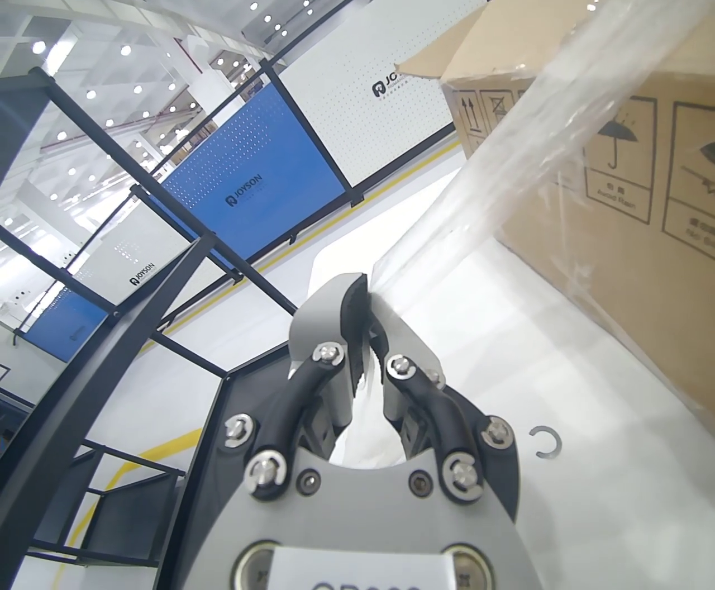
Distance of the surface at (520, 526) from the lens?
13.6 centimeters from the camera.
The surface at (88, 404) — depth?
It's roughly 25.5 centimeters from the lens.
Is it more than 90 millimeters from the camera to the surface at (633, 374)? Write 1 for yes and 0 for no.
1
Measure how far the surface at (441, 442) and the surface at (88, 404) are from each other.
Approximately 36.6 centimeters.
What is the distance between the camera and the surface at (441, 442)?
Its depth is about 6.5 centimeters.
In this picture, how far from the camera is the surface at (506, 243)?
26.1 centimeters, roughly.
